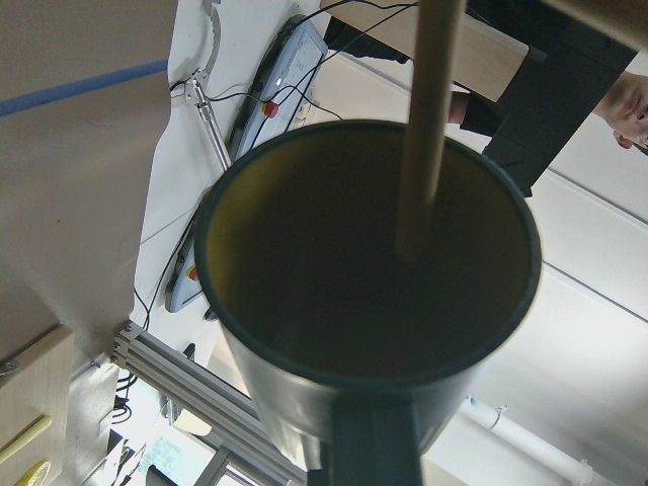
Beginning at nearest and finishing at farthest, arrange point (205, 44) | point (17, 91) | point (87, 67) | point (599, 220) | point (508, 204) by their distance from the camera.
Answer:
point (508, 204), point (17, 91), point (87, 67), point (205, 44), point (599, 220)

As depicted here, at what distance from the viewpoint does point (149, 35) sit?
377 mm

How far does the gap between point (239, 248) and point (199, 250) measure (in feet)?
0.075

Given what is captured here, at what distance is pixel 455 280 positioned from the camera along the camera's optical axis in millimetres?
131

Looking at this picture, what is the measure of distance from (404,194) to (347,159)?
2.0cm

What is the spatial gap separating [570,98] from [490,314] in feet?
2.908

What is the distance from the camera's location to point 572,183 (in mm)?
2159

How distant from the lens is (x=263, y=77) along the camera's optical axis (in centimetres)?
84.1

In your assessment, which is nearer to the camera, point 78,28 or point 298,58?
point 78,28

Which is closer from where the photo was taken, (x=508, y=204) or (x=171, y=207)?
(x=508, y=204)

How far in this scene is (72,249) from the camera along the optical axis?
1.444 ft

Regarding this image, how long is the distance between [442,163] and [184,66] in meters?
0.592

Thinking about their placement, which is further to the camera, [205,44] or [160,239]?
[160,239]

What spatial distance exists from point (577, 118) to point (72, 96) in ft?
2.762

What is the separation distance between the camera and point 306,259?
145 mm

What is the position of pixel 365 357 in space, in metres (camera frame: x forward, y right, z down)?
(0.154, 0.013, 0.037)

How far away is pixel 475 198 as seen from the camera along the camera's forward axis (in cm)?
11.6

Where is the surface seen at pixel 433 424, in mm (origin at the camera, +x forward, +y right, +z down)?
(100, 23, 38)

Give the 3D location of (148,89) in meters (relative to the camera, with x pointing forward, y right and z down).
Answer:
(0.413, -0.155, -0.137)

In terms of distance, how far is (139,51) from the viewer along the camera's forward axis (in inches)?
14.83

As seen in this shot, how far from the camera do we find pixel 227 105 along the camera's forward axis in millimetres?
803

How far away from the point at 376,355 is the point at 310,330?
24 millimetres

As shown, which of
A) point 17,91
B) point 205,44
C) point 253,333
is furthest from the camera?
point 205,44
